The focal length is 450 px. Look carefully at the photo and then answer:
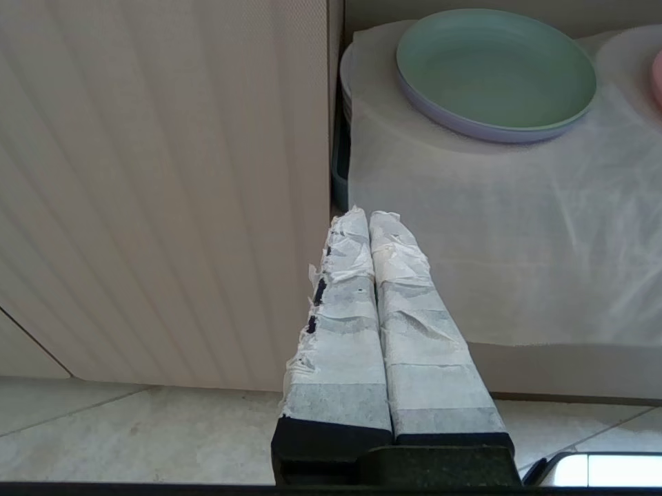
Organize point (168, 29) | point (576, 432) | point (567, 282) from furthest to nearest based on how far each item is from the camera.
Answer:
point (576, 432)
point (567, 282)
point (168, 29)

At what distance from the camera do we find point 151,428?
0.709 metres

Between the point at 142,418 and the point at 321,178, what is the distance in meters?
0.581

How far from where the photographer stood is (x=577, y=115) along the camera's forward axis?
0.397 m

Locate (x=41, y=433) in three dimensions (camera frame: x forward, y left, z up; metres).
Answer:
(0.702, 0.458, -0.294)

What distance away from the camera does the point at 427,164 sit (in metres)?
0.388

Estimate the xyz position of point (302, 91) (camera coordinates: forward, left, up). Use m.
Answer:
(0.286, 0.018, 0.099)

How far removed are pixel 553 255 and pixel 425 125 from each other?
0.168 meters

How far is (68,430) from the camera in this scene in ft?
2.314

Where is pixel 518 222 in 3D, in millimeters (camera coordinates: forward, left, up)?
(398, -166, 23)

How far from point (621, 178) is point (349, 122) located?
0.244 metres

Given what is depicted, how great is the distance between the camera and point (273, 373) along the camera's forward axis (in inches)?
24.78

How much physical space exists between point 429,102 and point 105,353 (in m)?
0.516

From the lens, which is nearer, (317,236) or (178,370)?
(317,236)

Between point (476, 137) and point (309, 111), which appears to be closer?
point (309, 111)

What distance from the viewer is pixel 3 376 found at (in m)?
0.745

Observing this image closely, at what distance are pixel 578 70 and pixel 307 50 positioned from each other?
0.326m

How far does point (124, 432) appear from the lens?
70.5 centimetres

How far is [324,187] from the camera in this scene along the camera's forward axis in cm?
35.0

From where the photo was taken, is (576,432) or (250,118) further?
(576,432)

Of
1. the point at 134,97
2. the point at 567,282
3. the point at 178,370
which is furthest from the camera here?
the point at 178,370

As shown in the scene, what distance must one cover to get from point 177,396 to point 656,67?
0.780 metres

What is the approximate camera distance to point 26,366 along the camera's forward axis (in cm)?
65.2
